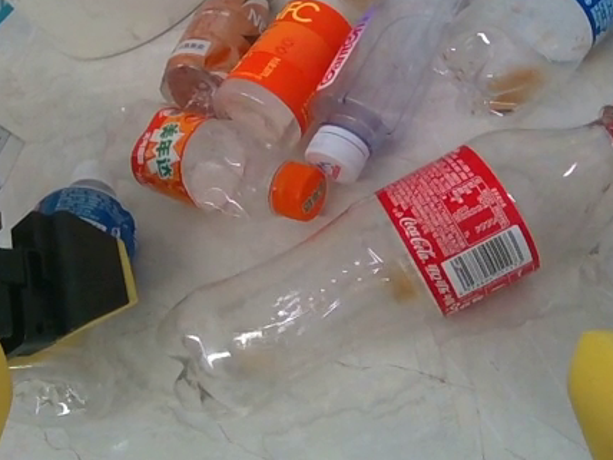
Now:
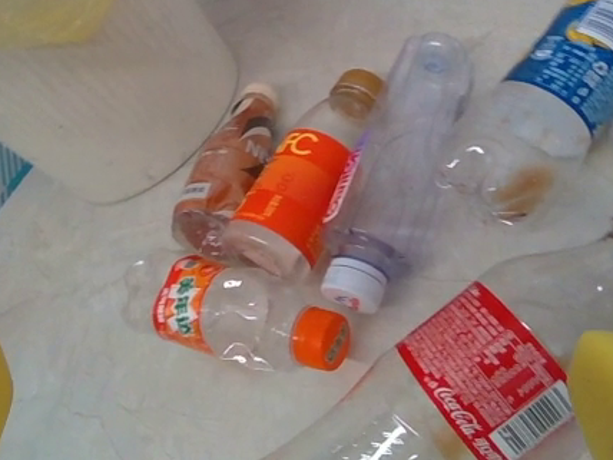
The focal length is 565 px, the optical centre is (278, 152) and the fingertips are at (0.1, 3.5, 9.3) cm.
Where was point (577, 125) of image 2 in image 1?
[582, 28]
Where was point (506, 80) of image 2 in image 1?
out of view
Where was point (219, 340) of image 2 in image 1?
[198, 183]
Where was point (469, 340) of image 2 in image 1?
[440, 182]
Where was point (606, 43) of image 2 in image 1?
out of view
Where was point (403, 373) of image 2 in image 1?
[374, 209]
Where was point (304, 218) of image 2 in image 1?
[300, 82]
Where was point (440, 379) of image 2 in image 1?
[407, 210]
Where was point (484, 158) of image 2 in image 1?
[487, 45]
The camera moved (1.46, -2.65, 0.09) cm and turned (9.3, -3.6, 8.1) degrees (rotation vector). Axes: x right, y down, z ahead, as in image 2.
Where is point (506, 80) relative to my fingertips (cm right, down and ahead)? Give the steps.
Same point in image 1: out of view, so can't triangulate
Estimated depth ~ 29.7 cm
Right of the camera = (x - centre x) * depth / focal length = (506 - 278) * 29.7 / 565 = 12.0 cm
Down from the camera = (y - centre y) * depth / focal length = (80 - 152) * 29.7 / 565 = -3.8 cm
Offset = (right, down, depth) - fingertips = (12.0, -3.8, 29.7) - (0.1, 3.5, 9.3) = (11.9, -7.3, 20.4) cm
Would closing now pinch that exact spot? no
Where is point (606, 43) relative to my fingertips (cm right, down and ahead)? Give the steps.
Same point in image 1: out of view, so can't triangulate
Estimated depth ~ 28.3 cm
Right of the camera ~ 16.6 cm
Down from the camera ~ -5.5 cm
Offset = (right, down, depth) - fingertips = (16.6, -5.5, 28.3) - (0.1, 3.5, 9.3) = (16.5, -9.0, 19.0) cm
Would closing now pinch that exact spot? no
